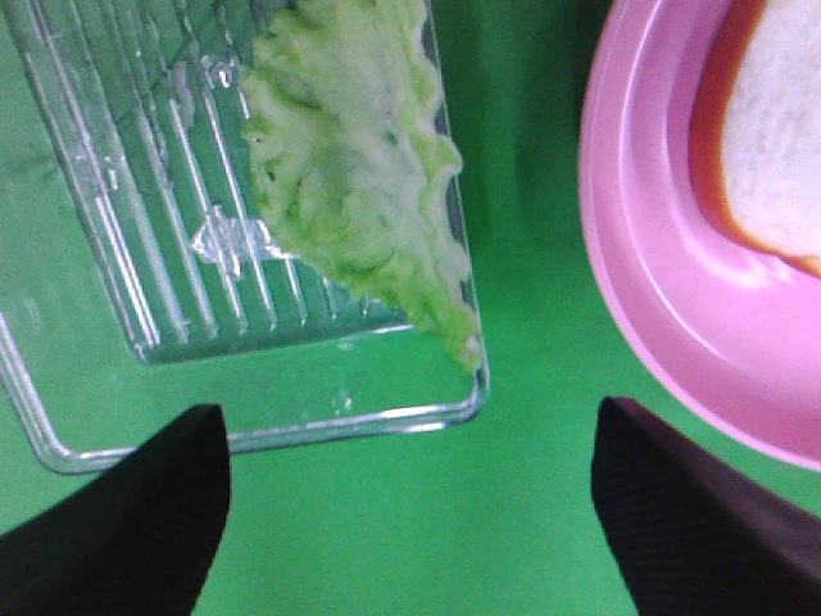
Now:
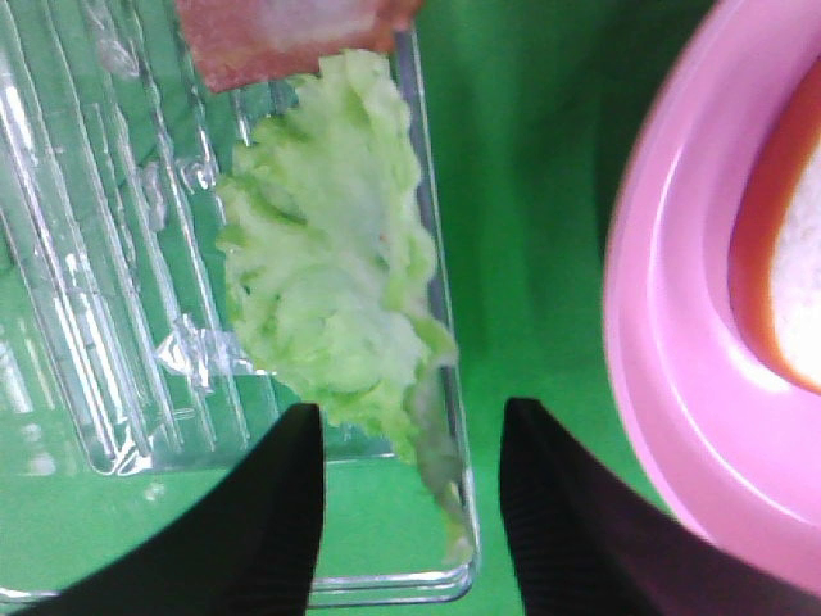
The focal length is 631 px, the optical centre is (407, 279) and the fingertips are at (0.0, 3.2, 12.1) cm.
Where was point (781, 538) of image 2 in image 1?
[731, 385]
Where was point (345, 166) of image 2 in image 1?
[354, 47]
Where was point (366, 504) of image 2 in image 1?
[383, 366]
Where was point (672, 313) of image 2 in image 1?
[640, 187]
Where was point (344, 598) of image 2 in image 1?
[367, 429]
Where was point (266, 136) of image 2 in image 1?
[282, 27]
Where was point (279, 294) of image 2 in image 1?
[300, 179]
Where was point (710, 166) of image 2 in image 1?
[673, 48]
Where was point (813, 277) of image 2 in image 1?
[758, 143]
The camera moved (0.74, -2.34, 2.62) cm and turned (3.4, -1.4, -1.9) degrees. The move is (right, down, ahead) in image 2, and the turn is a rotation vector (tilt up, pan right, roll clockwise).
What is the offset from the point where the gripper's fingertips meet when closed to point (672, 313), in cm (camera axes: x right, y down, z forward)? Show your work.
In image 1: (640, 187)
Lens distortion: small
With the camera's turn undone = (640, 187) rotated by (-3.4, 1.4, 1.9) degrees = (658, 232)
Disparity in y = 232 - 313 = -81 px
Pixels from centre = 232 - 279 = -47 px
Depth = (focal length * move down - pixels from centre * move ahead) / disparity = (631 * (-2.34) - (-47) * 2.62) / (-81) = (-1476.54 - (-123.14)) / (-81) = -1353.4 / (-81) = 16.7 cm
Right of the camera = (x - centre x) * depth / focal length = (672 - 407) * 16.7 / 631 = 7.0 cm
Down from the camera = (y - centre y) * depth / focal length = (313 - 279) * 16.7 / 631 = 0.9 cm
From the fingertips = (right, down, depth) - fingertips = (7.0, 0.9, 16.7) - (0.0, 3.2, 12.1) = (7.0, -2.3, 4.6) cm
Is that point where the fingertips would close? no
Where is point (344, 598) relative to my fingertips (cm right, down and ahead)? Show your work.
In image 1: (367, 429)
Lens distortion: small
With the camera's turn undone = (367, 429) rotated by (-3.4, 1.4, 1.9) degrees = (376, 468)
Disparity in y = 468 - 598 = -130 px
Pixels from centre = 468 - 279 = 189 px
Depth = (focal length * move down - pixels from centre * move ahead) / disparity = (631 * (-2.34) - 189 * 2.62) / (-130) = (-1476.54 - 495.18) / (-130) = -1971.72 / (-130) = 15.2 cm
Right of the camera = (x - centre x) * depth / focal length = (344 - 407) * 15.2 / 631 = -1.5 cm
Down from the camera = (y - centre y) * depth / focal length = (598 - 279) * 15.2 / 631 = 7.7 cm
From the fingertips = (right, down, depth) - fingertips = (-1.5, 7.7, 15.2) - (0.0, 3.2, 12.1) = (-1.5, 4.5, 3.1) cm
Is that point where the fingertips would close? no
